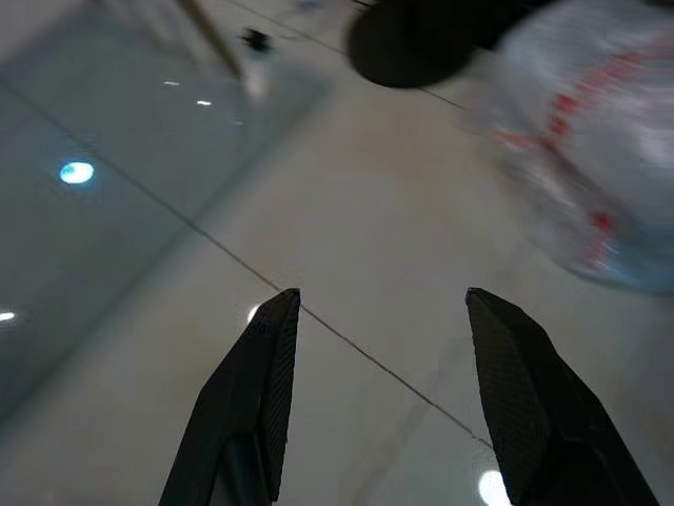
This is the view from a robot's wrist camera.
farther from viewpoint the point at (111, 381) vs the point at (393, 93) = The point at (393, 93)
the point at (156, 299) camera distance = 81.0 cm
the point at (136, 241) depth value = 85.5 cm
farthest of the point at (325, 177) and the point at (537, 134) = The point at (325, 177)
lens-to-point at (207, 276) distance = 81.4 cm
